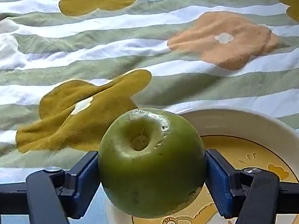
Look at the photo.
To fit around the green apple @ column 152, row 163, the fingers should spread 0.05 m.
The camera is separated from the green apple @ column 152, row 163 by 0.12 m.
